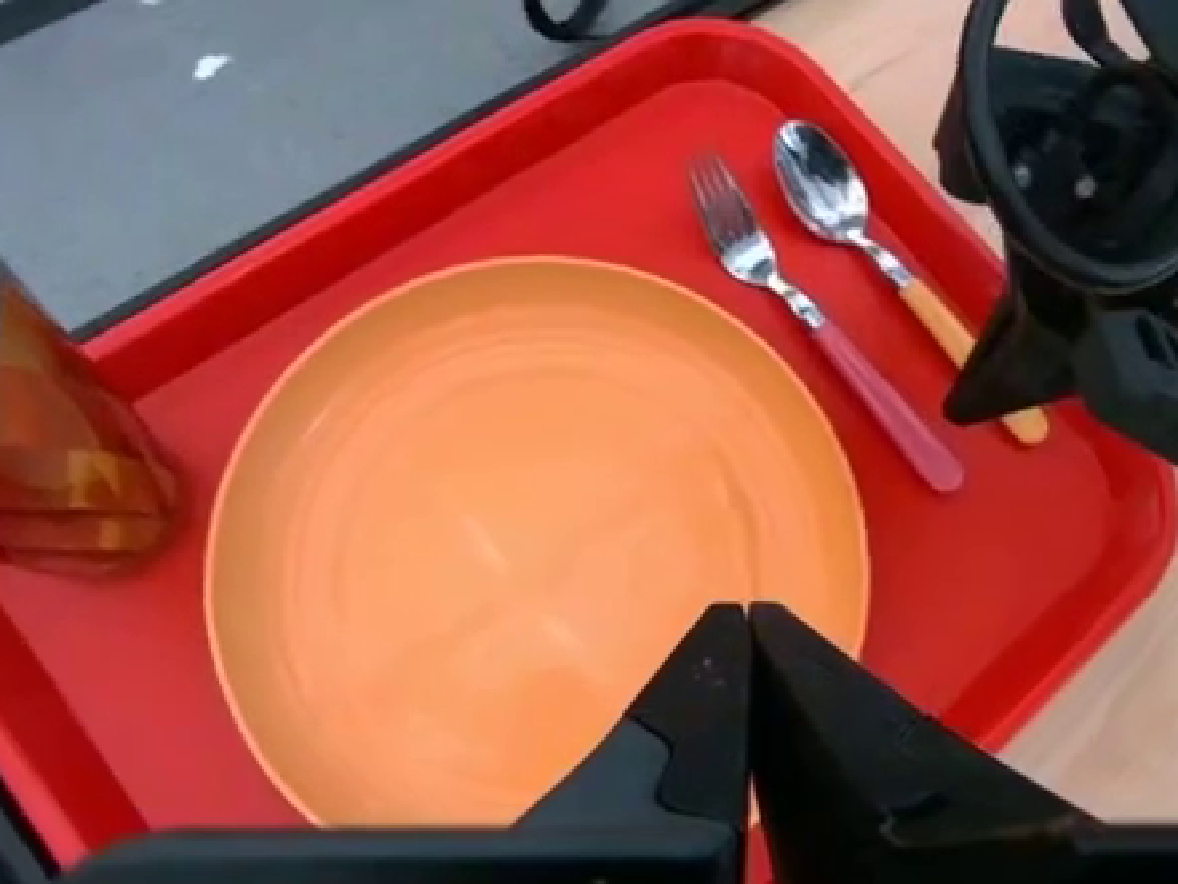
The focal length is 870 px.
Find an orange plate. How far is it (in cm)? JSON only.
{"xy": [538, 468], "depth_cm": 36.4}
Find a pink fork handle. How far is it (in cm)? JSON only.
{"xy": [917, 442], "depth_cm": 39.5}
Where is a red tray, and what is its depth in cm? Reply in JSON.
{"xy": [1019, 564], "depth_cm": 39.1}
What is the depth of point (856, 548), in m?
0.35
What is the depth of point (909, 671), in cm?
36.8
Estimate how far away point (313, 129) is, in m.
1.38
